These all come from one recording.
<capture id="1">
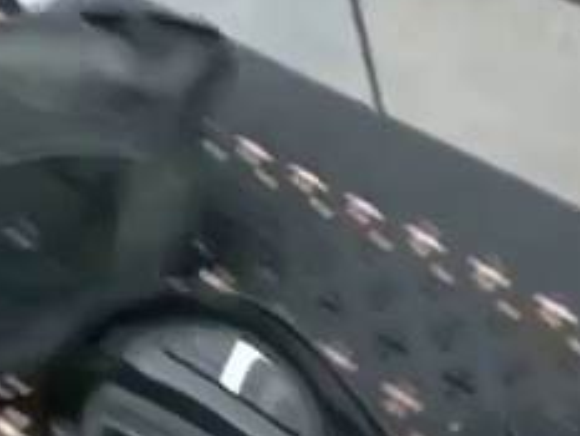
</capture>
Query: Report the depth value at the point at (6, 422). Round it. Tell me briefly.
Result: About 0.17 meters from the camera.
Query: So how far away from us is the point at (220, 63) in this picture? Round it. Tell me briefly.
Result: I'd estimate 0.18 meters.
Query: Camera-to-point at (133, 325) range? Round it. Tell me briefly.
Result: Approximately 0.17 meters.
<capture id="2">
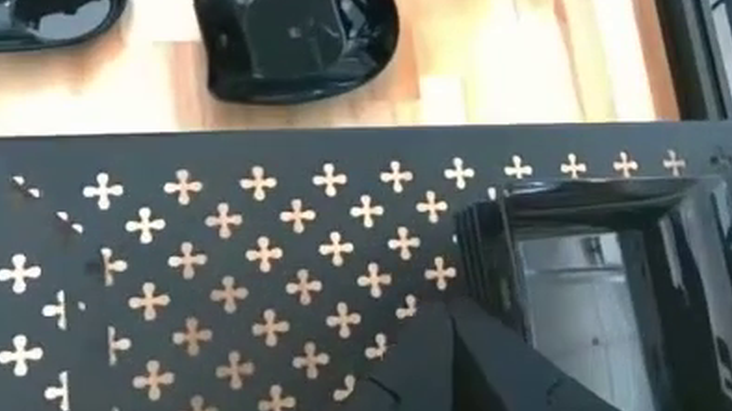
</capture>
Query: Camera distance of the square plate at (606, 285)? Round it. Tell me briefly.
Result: Estimated at 0.14 meters.
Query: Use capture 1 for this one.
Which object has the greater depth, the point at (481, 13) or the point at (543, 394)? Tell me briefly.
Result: Looks like the point at (481, 13).
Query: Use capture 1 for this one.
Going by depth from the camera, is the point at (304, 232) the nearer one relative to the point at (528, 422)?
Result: No
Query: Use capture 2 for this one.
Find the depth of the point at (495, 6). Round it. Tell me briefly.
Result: 0.32 meters or so.
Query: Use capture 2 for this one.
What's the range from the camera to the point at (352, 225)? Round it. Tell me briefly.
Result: Its depth is about 0.13 meters.
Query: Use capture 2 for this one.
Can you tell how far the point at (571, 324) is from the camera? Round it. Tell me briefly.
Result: Looks like 0.14 meters.
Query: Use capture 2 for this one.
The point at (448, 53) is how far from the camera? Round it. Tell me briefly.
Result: Around 0.31 meters.
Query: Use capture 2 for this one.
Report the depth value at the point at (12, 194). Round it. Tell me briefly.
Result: Maybe 0.12 meters.
